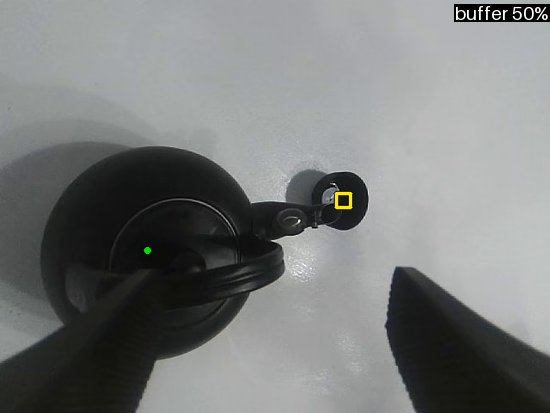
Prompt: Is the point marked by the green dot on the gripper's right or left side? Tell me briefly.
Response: Left, no doubt.

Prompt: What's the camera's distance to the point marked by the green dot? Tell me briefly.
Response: Estimated at 216 mm.

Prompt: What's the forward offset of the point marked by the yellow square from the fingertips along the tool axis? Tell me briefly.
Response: 232 mm.

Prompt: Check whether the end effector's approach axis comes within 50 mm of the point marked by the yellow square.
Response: no

